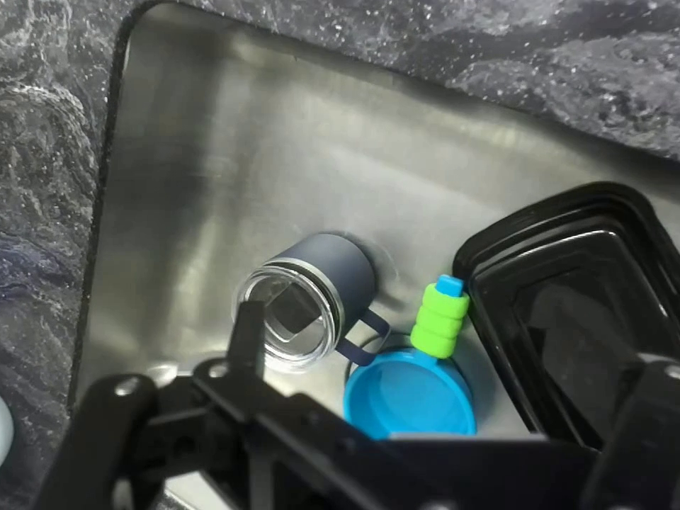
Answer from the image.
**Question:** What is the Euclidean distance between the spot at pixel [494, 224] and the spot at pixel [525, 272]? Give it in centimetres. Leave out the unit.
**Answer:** 5.0

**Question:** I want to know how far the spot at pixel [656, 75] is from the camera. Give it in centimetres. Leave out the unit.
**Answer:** 24.8

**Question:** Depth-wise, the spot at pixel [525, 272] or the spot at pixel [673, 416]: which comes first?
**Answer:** spot at pixel [673, 416]

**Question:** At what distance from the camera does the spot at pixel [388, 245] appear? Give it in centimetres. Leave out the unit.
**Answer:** 44.9

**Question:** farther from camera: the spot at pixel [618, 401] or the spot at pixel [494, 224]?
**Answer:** spot at pixel [494, 224]

